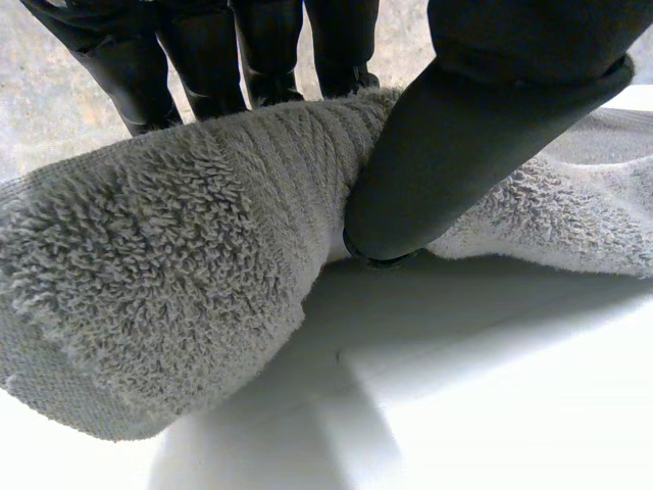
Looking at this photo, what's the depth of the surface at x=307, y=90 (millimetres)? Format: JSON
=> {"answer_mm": 681}
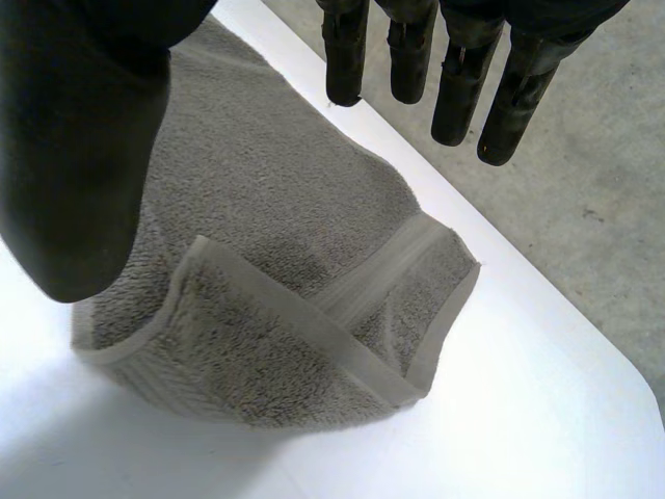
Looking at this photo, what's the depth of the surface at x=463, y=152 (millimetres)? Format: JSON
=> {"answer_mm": 641}
